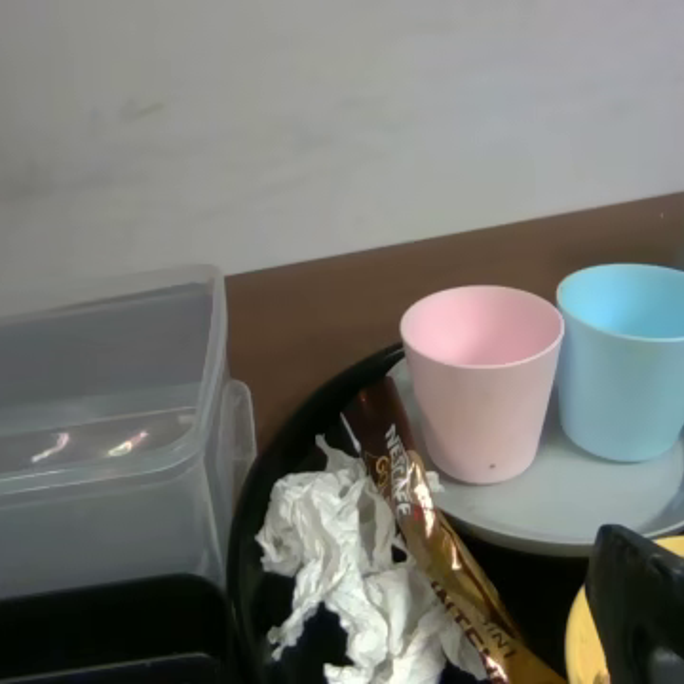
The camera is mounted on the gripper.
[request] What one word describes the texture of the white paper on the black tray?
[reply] Crumpled
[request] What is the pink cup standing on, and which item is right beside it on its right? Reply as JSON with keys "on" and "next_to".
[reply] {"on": "grey plate", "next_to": "light blue cup"}
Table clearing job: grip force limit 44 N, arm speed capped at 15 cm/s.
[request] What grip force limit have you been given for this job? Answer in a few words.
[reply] 44 N
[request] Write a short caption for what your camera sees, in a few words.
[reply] Cups, coffee sachet and crumpled paper
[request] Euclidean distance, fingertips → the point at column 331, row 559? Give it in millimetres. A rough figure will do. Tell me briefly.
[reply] Estimated at 181 millimeters.
